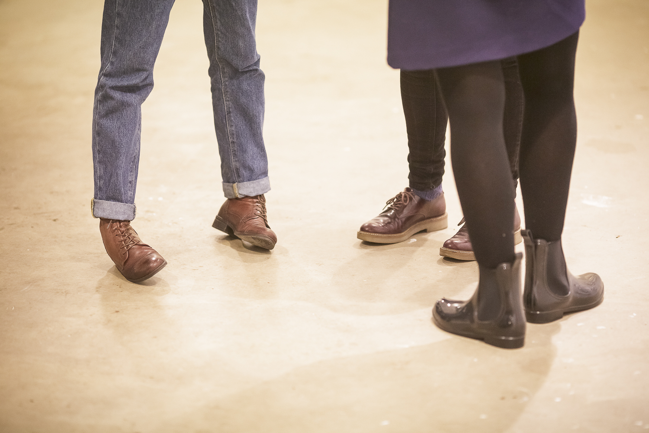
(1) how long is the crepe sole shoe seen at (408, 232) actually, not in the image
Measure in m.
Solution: 0.29 meters
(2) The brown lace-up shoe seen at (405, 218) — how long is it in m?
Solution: 0.29 meters
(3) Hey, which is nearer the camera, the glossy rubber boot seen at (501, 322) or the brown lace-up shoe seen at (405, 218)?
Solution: The glossy rubber boot
